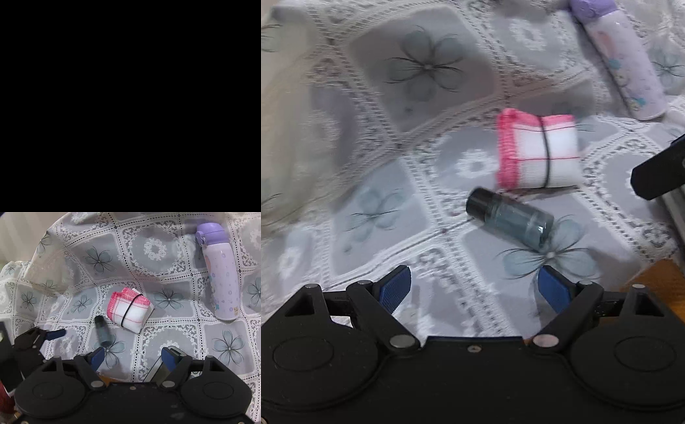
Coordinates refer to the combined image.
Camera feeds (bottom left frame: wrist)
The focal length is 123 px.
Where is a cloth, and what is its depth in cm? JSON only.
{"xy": [130, 314], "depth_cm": 22.8}
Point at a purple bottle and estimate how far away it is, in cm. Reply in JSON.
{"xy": [220, 274], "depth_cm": 16.5}
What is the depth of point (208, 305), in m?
0.241
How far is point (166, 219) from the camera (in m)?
0.161
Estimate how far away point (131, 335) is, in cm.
25.2
